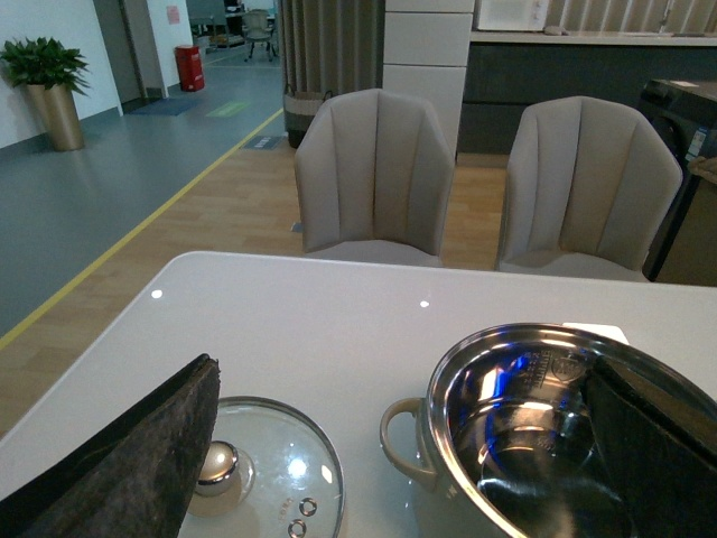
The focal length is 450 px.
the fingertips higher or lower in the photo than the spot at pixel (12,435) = Higher.
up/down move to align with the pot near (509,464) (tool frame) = 11.6 inches down.
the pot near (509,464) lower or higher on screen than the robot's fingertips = Lower.
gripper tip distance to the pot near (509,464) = 15.0 inches.
